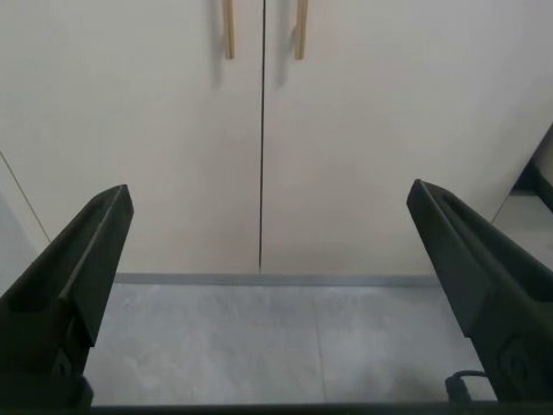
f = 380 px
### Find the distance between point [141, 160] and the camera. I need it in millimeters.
Approx. 542 mm.

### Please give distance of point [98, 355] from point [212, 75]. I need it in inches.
Approx. 23.0 in.

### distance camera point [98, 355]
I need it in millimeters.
Approx. 705 mm.

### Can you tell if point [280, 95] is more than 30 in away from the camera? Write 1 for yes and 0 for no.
0

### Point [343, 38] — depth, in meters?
Approx. 0.438 m.

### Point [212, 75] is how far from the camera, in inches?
Approx. 18.1 in.

